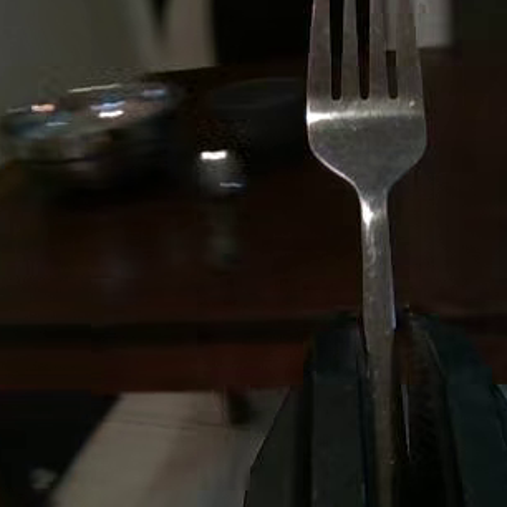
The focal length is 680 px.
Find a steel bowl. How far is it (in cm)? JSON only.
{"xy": [101, 136], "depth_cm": 58.7}
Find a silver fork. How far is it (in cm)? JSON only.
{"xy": [366, 136], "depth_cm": 12.5}
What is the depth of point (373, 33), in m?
0.131
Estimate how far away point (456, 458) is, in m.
0.074
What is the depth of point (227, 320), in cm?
40.4
